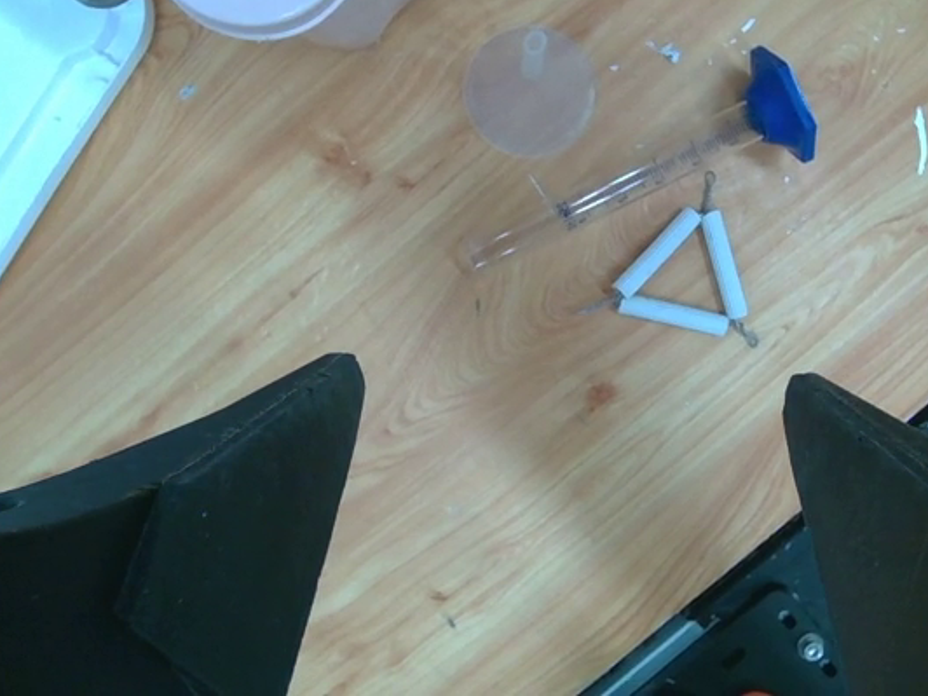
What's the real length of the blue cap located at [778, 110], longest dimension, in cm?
about 5.5 cm
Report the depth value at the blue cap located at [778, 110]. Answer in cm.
about 33.6 cm
